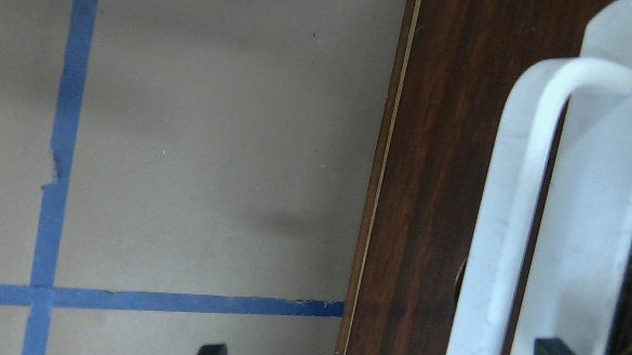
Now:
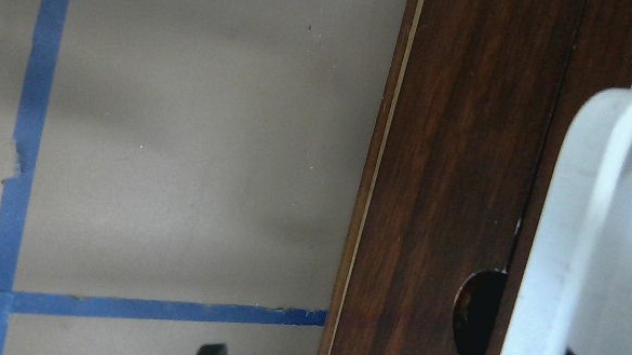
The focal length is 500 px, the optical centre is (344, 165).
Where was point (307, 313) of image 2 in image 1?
[325, 304]
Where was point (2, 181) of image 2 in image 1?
[42, 187]
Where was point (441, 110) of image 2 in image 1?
[439, 104]
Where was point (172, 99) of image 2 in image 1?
[190, 107]
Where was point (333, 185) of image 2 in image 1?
[344, 181]
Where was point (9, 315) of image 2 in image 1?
[51, 309]
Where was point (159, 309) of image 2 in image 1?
[186, 302]
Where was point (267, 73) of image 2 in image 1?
[276, 79]
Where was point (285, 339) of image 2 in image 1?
[305, 330]
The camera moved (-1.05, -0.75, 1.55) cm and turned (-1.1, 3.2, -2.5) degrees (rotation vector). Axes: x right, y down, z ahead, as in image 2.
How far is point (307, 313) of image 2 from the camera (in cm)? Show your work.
Same point in image 1: (325, 304)
Lens distortion: small
Without the rotation = (325, 304) rotated by (1.1, -3.2, 2.5) degrees = (291, 293)
Disparity in y = 293 - 313 = -20 px
Pixels from centre = 293 - 165 = 128 px
Depth = (focal length × move down - pixels from centre × move ahead) / disparity = (500 × (-0.75) - 128 × 1.55) / (-20) = (-375 - 198.4) / (-20) = -573.4 / (-20) = 28.7 cm
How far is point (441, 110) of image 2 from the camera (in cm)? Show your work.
Same point in image 1: (439, 104)
Lens distortion: small
Without the rotation = (439, 104) rotated by (1.1, -3.2, 2.5) degrees = (413, 98)
Disparity in x = 413 - 441 = -28 px
Pixels from centre = 413 - 344 = 69 px
Depth = (focal length × move right - pixels from centre × move ahead) / disparity = (500 × (-1.05) - 69 × 1.55) / (-28) = (-525 - 106.95) / (-28) = -631.95 / (-28) = 22.6 cm
